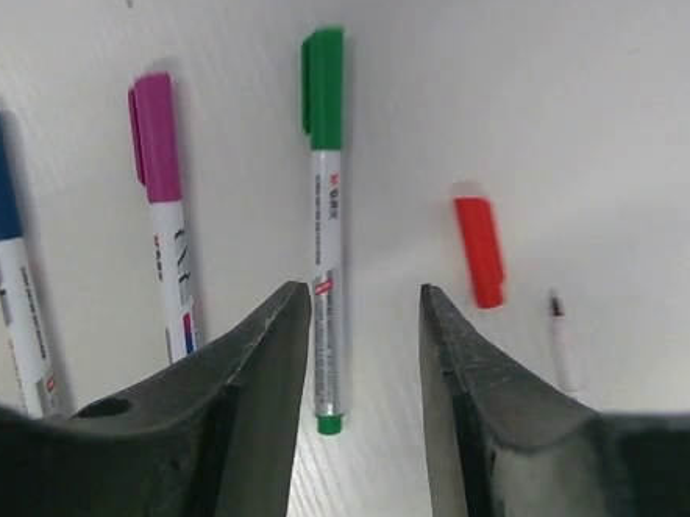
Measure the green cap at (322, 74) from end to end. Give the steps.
True span ≈ 4.0 cm
Edges: (322, 28), (322, 149)
Apparent span = 149 − 28 = 121 px
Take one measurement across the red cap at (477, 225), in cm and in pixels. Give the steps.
True span ≈ 4.7 cm
Edges: (467, 181), (495, 306)
Apparent span = √((495 − 467)² + (306 − 181)²) = 128 px
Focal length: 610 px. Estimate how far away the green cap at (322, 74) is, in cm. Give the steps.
Distance = focal length × true span ÷ apparent span = 610 × 4.0 ÷ 121 = 20.2 cm
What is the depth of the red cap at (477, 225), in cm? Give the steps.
Distance = focal length × true span ÷ apparent span = 610 × 4.7 ÷ 128 = 22.4 cm
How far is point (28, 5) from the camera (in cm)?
19.6
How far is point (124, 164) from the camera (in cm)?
20.4
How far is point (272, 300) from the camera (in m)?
0.123
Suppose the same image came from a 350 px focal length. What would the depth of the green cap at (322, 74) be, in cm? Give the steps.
Distance = focal length × true span ÷ apparent span = 350 × 4.0 ÷ 121 = 11.6 cm
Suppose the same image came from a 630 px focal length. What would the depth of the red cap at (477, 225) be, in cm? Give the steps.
Distance = focal length × true span ÷ apparent span = 630 × 4.7 ÷ 128 = 23.1 cm
